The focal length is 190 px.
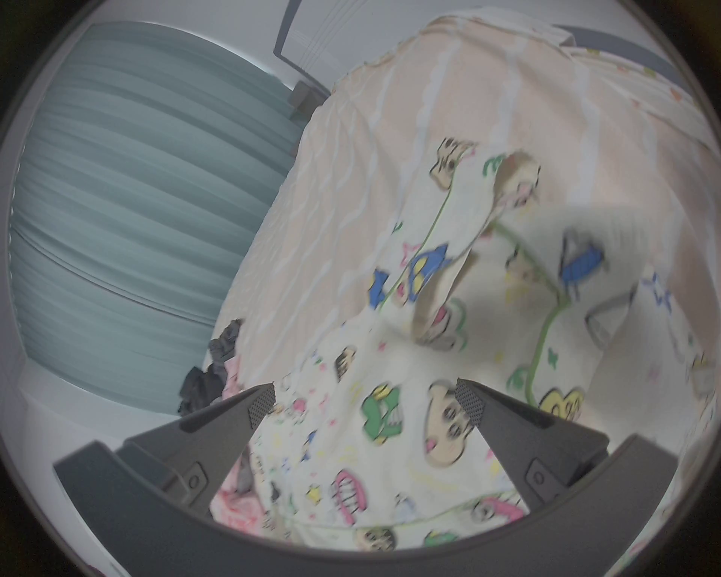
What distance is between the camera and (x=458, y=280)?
0.126 metres

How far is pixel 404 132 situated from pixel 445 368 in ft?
0.733

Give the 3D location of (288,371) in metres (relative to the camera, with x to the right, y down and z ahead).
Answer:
(-0.105, 0.123, 0.264)

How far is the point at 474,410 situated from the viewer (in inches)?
2.77

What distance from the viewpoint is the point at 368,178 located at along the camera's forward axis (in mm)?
229

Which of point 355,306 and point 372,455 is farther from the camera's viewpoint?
point 355,306

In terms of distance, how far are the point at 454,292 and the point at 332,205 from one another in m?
0.252

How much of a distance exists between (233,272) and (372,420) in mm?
1443

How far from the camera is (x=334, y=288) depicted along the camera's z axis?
0.242m

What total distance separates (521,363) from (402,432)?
0.308ft

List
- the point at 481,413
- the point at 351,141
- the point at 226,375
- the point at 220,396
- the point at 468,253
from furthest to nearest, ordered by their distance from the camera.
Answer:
the point at 226,375 → the point at 220,396 → the point at 351,141 → the point at 468,253 → the point at 481,413

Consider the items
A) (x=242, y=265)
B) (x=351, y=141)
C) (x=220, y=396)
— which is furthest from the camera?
(x=242, y=265)

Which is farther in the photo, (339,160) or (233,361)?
(233,361)

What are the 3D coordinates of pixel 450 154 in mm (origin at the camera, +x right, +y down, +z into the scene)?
(74, -109, 130)

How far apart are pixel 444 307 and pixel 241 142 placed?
1.426 m

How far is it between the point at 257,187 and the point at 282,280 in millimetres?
1050

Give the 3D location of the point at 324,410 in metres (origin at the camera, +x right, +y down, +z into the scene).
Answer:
(-0.039, 0.132, 0.187)

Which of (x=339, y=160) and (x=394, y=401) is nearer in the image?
(x=394, y=401)

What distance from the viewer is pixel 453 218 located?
0.115 meters

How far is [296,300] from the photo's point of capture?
1.038 ft

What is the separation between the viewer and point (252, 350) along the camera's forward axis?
1.341ft

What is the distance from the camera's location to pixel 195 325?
123.8cm

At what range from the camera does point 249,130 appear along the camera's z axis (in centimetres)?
90.0
